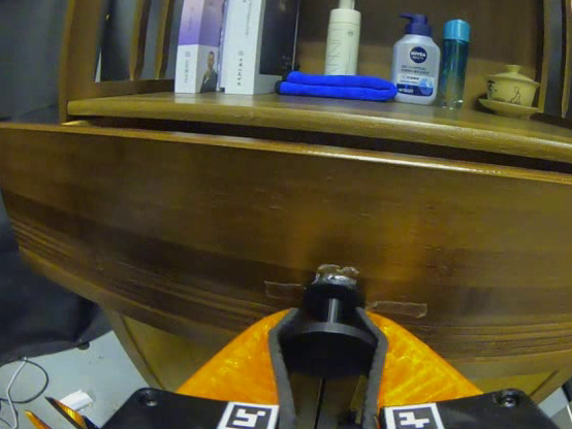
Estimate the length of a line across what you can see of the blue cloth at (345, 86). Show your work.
True size: about 14.0 cm
Edges: (281, 82), (395, 90)
Size in pixels = sqrt((395 - 281)^2 + (90 - 82)^2) = 114 px
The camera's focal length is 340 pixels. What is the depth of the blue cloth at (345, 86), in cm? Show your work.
Distance from the camera = focal length * true size / size in pixels = 340 * 14.0 / 114 = 41.8 cm
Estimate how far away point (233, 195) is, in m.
0.140
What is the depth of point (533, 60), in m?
0.500
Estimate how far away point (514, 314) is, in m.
0.145
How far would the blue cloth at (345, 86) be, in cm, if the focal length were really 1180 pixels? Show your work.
Distance from the camera = focal length * true size / size in pixels = 1180 * 14.0 / 114 = 144.9 cm
